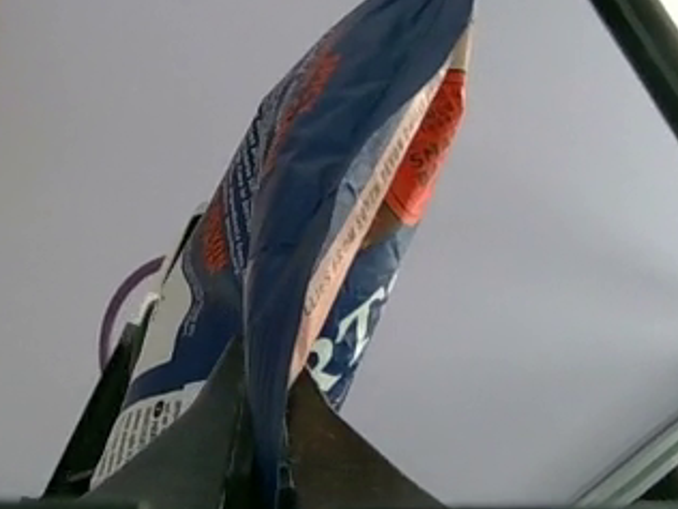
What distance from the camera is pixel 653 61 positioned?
2652mm

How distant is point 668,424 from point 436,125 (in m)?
0.839

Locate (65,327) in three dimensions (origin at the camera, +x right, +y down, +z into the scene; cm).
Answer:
(-25.7, 6.8, 76.7)

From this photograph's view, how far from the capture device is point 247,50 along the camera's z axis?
0.803 meters

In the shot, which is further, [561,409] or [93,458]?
[561,409]

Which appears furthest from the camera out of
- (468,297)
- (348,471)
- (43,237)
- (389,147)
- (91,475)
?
(468,297)

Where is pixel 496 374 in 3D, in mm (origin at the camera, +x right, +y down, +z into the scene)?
(158, 121, 858)

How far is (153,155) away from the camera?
785 mm

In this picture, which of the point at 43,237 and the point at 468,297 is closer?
the point at 43,237

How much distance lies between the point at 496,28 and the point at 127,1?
36.6 cm

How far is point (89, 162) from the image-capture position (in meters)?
0.772

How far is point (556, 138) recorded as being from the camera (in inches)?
34.15

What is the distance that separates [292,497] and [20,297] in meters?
0.738

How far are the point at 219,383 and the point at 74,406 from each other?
0.700 metres

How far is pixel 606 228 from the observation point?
88.0 cm

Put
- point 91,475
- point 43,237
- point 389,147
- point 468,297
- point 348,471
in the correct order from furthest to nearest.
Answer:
1. point 468,297
2. point 43,237
3. point 91,475
4. point 389,147
5. point 348,471

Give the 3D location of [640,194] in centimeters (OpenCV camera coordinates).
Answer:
(31.0, -6.2, 88.8)

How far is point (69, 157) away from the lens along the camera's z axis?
0.768m

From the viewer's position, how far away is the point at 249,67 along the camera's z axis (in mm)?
803

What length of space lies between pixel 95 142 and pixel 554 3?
481 mm

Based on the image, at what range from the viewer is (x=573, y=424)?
876mm

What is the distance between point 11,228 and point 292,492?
74.0cm

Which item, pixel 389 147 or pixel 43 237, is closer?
pixel 389 147
